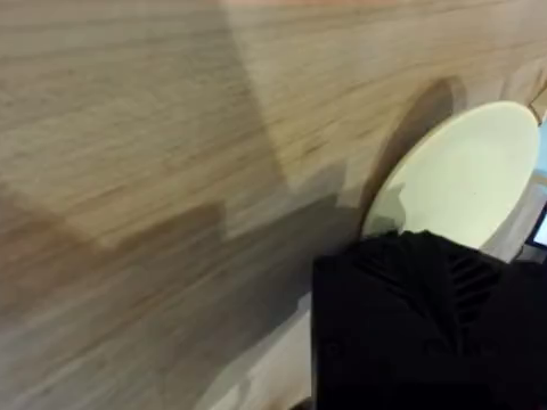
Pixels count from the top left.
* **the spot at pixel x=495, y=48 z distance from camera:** 9 in.
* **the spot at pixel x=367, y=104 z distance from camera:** 6 in.
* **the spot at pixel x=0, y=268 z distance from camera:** 3 in.
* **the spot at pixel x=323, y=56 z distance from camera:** 5 in.
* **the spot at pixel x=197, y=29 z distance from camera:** 3 in.
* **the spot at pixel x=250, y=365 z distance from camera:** 7 in.
